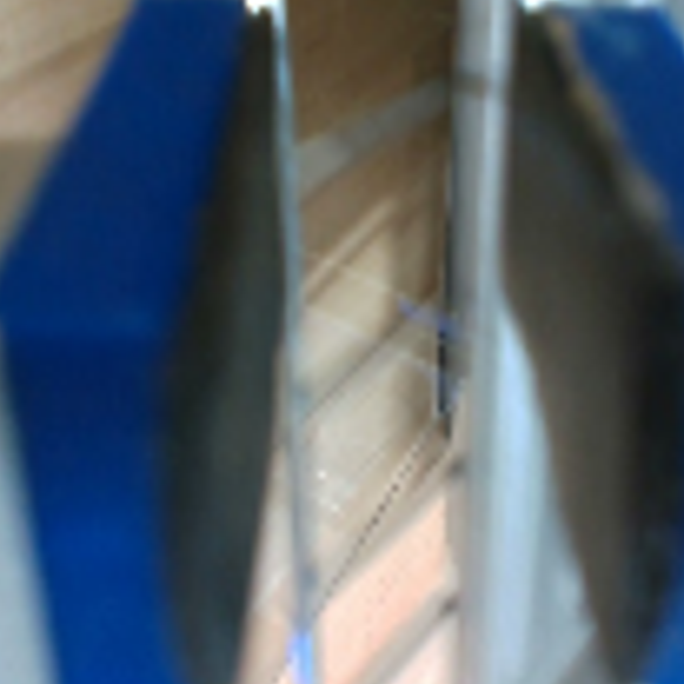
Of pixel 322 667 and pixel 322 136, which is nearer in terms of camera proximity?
pixel 322 136

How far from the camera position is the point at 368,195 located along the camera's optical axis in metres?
0.229

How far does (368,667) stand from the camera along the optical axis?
0.343 m

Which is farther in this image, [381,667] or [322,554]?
[381,667]

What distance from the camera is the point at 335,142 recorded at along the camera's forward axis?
0.698 feet

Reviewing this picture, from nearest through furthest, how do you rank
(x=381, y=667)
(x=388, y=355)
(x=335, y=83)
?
(x=335, y=83) < (x=388, y=355) < (x=381, y=667)

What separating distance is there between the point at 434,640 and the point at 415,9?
9.94 inches

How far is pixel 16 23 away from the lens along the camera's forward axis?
0.145m

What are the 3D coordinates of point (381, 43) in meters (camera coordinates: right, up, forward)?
(0.010, 0.059, 0.215)

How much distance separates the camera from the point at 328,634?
303 mm

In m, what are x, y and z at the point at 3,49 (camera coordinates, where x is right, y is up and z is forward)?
(-0.058, 0.038, 0.145)

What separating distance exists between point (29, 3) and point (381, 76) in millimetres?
98

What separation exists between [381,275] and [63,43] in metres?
0.114

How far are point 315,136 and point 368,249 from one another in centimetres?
3.6

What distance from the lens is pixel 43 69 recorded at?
150 mm

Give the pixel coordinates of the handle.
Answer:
(468, 202)

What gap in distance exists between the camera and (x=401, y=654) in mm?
371

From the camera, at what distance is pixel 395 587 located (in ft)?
1.116
